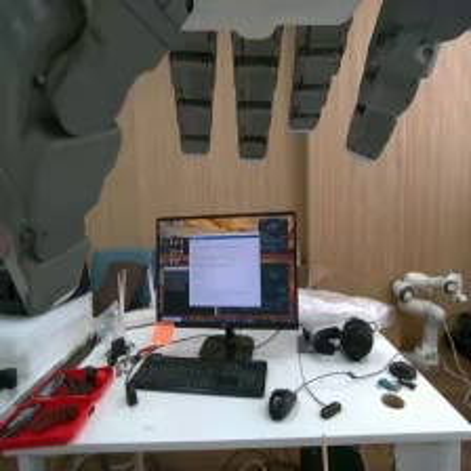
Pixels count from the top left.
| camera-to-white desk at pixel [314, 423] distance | 0.741 m |
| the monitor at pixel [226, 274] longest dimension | 0.514 m |
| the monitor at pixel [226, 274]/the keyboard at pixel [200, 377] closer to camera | the keyboard |
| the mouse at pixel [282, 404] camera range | 0.767 m |
